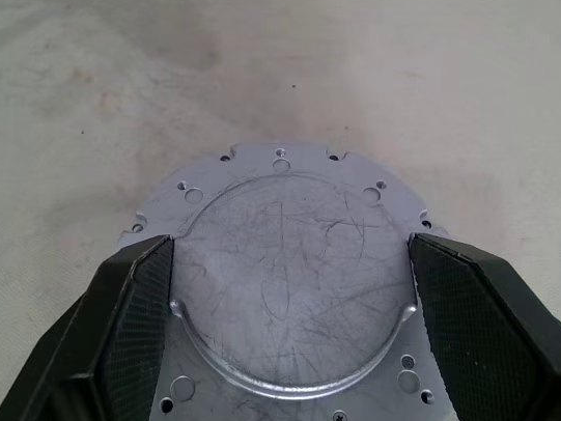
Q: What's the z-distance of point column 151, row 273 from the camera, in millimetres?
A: Around 77 mm.
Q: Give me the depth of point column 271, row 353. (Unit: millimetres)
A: I'd estimate 84 mm.
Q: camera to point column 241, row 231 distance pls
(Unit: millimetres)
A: Close to 98 mm.
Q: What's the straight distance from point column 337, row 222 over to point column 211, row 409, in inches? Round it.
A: I'd say 2 in.
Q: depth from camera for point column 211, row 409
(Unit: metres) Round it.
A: Point column 211, row 409 sits about 0.08 m away.
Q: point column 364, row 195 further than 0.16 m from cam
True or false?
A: False
